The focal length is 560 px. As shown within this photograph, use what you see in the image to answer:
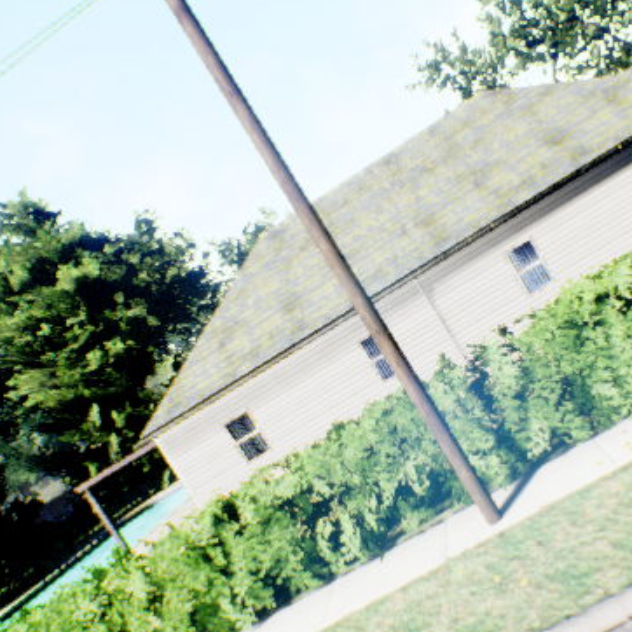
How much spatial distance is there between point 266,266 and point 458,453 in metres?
15.3

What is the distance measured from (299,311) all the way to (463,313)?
5165 millimetres

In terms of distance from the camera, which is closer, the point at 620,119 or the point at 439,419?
the point at 439,419

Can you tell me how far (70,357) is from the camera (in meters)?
47.5

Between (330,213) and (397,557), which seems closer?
(397,557)

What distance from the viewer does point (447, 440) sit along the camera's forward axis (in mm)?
6360

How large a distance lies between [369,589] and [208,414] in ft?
39.1

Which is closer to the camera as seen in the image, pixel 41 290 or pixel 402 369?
pixel 402 369

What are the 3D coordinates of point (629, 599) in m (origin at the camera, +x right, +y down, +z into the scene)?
(2.38, 2.17, 3.84)

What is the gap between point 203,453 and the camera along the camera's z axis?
59.8ft

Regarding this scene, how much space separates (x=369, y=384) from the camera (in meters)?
16.9

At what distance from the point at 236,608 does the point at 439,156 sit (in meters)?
15.7

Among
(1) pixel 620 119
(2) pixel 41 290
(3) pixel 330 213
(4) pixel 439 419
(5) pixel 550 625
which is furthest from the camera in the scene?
(2) pixel 41 290

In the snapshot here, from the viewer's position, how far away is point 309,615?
720 centimetres

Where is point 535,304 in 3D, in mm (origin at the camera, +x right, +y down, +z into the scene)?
(6448, -329, 15563)

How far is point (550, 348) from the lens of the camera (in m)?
6.78

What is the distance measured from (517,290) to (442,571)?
11.2 meters

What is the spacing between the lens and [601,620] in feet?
12.7

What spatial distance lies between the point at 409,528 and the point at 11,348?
1762 inches

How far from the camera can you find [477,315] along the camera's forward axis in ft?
52.4

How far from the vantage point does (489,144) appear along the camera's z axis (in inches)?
705

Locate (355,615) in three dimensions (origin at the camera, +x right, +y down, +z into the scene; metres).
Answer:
(0.48, 3.50, 6.40)

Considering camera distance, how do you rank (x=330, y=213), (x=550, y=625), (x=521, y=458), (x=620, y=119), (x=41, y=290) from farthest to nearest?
(x=41, y=290), (x=330, y=213), (x=620, y=119), (x=521, y=458), (x=550, y=625)
